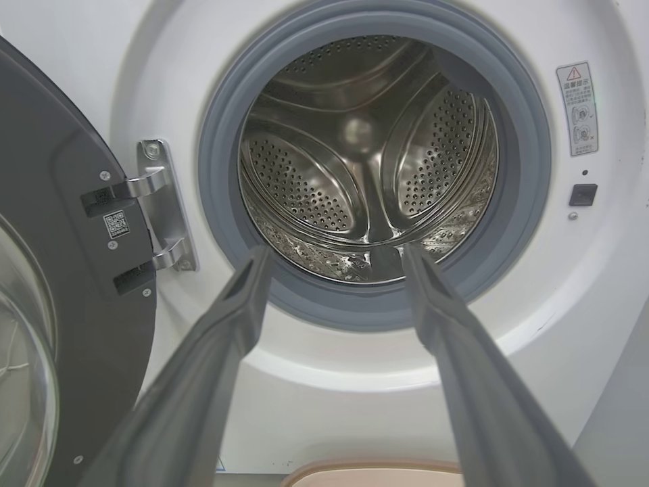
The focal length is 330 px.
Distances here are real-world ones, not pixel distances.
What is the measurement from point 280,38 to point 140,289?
0.253 meters

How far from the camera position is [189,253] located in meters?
0.366

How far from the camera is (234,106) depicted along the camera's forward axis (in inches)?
11.57

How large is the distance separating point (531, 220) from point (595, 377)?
24.5 centimetres

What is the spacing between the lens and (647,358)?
0.682 meters

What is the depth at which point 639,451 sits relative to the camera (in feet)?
1.702

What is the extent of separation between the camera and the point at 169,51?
0.910 ft

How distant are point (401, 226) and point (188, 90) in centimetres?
55.8

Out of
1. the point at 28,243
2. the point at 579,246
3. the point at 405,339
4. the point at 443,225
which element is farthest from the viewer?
the point at 443,225

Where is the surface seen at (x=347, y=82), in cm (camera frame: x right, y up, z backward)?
(4.2, 29.9, -60.6)

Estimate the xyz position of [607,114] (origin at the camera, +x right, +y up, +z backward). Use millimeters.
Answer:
(250, 114, -269)

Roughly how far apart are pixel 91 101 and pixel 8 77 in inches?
3.03

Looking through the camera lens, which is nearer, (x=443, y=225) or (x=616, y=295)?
(x=616, y=295)

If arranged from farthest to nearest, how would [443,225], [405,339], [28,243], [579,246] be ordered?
[443,225] > [405,339] > [579,246] > [28,243]

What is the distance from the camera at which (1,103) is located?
20.9 cm

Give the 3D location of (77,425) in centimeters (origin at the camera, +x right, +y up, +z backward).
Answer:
(-21.0, -15.5, -28.9)

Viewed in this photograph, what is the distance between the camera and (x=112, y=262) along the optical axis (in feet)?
0.945

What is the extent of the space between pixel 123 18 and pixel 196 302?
285 mm

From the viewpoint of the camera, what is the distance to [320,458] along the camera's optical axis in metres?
0.505

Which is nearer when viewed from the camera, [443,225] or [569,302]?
[569,302]

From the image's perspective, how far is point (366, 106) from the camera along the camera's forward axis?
0.636 metres

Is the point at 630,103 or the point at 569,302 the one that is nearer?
the point at 630,103

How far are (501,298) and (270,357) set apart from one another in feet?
0.947
